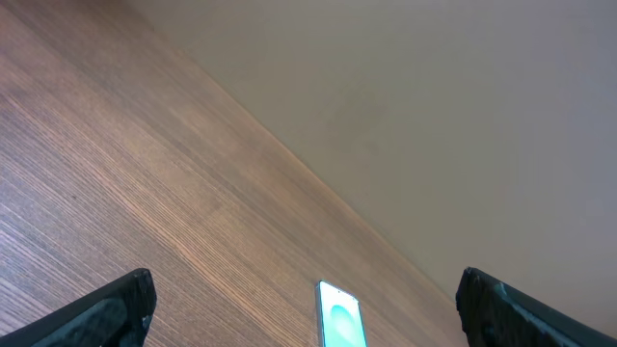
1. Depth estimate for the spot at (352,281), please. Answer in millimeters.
455 millimeters
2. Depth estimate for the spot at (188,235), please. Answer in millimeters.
307 millimeters
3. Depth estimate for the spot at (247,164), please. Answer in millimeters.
483 millimeters
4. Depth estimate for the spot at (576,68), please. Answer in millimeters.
488 millimeters
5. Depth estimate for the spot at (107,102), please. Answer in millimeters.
357 millimeters
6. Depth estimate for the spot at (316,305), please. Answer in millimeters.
366 millimeters
